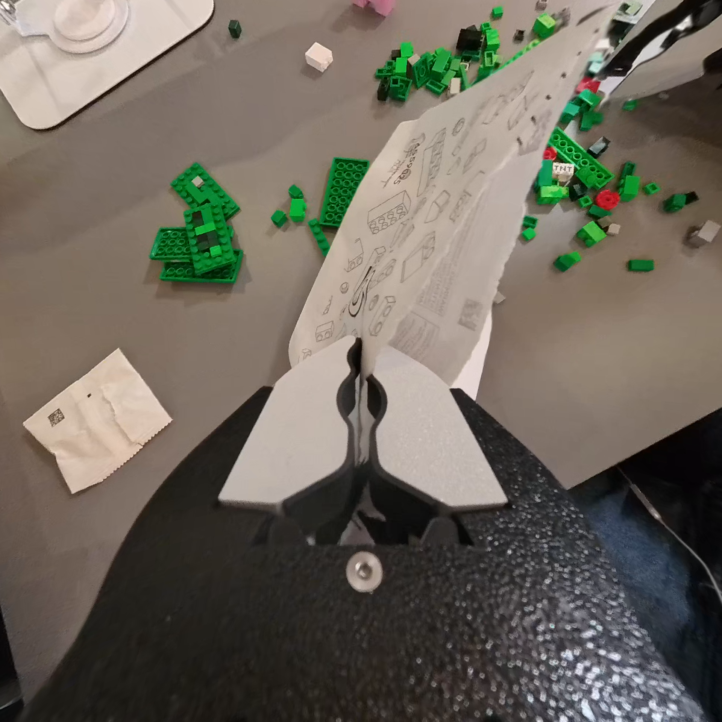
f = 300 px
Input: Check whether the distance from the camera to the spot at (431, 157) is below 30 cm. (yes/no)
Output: Yes.
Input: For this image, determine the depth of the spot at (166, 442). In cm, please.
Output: 23.7 cm from the camera.
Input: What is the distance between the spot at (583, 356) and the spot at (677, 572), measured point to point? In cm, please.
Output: 25.6 cm or so.
